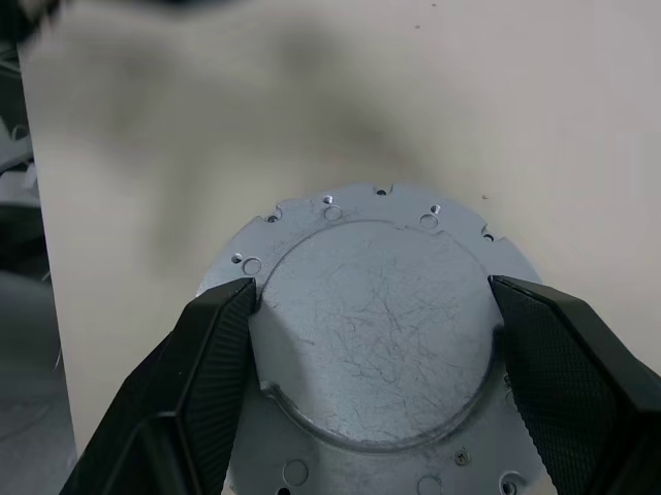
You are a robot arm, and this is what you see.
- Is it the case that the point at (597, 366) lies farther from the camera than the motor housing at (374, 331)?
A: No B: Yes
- A
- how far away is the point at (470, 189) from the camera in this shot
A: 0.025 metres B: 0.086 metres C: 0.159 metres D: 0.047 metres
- C
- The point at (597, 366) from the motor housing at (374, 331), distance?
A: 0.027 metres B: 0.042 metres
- B
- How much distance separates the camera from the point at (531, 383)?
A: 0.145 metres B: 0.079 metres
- B
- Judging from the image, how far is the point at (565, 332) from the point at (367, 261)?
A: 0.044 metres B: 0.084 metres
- A
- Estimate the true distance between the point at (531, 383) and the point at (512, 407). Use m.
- 0.010 metres
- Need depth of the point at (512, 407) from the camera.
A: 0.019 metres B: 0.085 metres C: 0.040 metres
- B
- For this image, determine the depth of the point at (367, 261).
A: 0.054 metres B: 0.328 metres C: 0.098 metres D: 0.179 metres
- C
